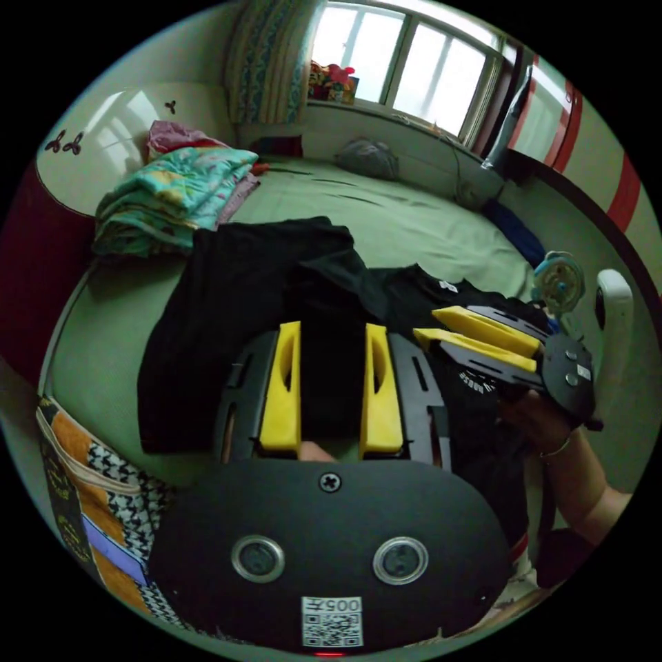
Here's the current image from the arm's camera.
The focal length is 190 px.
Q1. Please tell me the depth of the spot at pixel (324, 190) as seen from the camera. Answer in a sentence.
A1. Measured from the camera, the spot at pixel (324, 190) is 104.2 centimetres away.

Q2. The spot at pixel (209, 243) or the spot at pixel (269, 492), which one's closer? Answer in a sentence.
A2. Of the spot at pixel (269, 492) and the spot at pixel (209, 243), the shallower in depth is the spot at pixel (269, 492).

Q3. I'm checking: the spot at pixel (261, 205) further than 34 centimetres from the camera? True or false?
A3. true

